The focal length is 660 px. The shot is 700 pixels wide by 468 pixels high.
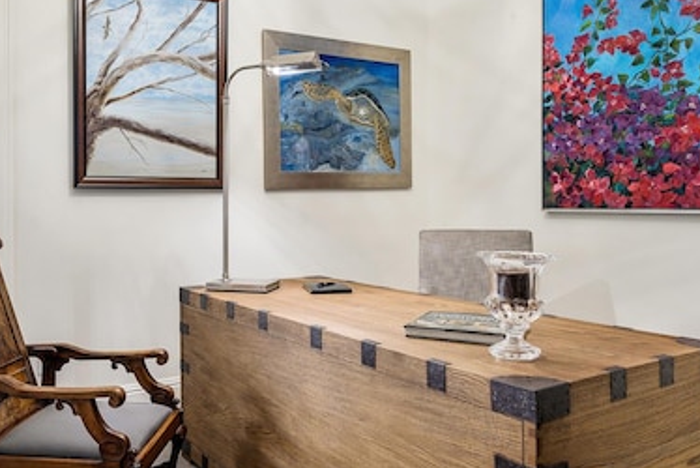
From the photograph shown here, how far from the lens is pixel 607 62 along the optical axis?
133 inches

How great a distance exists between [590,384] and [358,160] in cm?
276

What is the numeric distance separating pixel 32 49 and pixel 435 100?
99.7 inches

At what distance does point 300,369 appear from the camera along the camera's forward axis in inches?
80.0

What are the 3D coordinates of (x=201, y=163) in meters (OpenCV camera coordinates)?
(-0.78, -0.37, 3.34)

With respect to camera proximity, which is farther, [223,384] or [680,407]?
[223,384]

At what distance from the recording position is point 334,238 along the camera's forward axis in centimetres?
397

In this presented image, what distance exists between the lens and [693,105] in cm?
308

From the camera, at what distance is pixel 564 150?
142 inches

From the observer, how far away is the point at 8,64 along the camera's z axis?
273 cm

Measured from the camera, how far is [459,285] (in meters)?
3.28

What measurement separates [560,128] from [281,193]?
1.54 meters

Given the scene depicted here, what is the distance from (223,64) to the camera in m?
3.41

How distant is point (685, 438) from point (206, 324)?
1627 mm

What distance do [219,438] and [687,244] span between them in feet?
7.33

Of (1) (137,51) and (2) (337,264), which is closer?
(1) (137,51)

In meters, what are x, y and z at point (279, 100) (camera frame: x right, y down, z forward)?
(-0.41, -0.77, 3.69)

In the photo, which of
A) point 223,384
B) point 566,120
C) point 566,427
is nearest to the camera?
point 566,427

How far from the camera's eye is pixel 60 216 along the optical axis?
115 inches

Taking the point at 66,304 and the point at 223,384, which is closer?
the point at 223,384

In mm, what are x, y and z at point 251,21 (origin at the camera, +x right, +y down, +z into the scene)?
(-548, -1183, 3554)

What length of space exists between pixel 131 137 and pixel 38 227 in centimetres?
62

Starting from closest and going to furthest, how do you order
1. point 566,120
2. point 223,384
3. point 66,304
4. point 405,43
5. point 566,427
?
point 566,427, point 223,384, point 66,304, point 566,120, point 405,43
